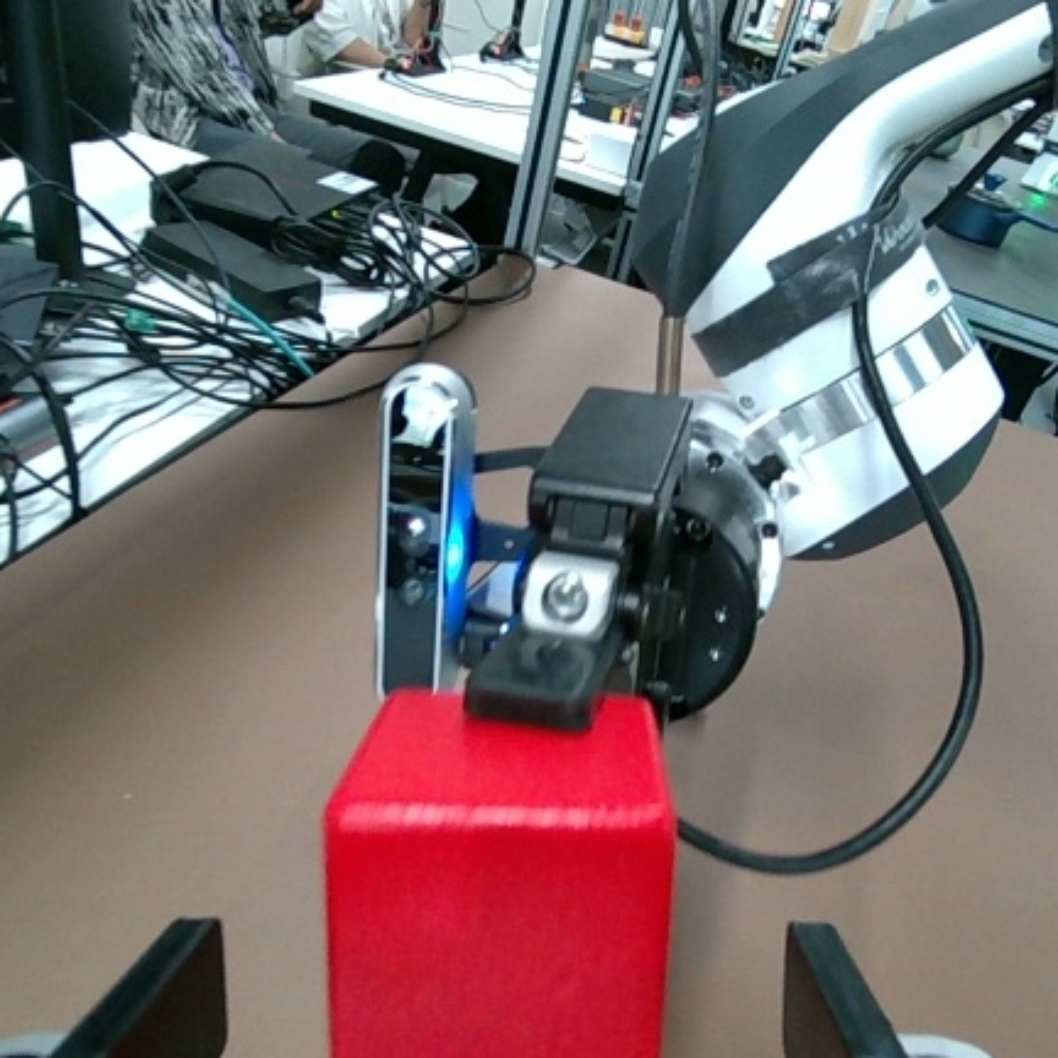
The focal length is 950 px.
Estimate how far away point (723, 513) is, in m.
0.34
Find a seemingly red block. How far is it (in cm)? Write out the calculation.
Pixel: (498, 853)
Edges: (329, 897), (670, 905)
Size in the image = sqrt((670 - 329)^2 + (905 - 897)^2) = 341 px
True size ≈ 6.5 cm
Distance = focal length * true size / size in the image = 950 * 6.5 / 341 = 18.1 cm
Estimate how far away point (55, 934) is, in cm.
41.4
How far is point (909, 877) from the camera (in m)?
0.55
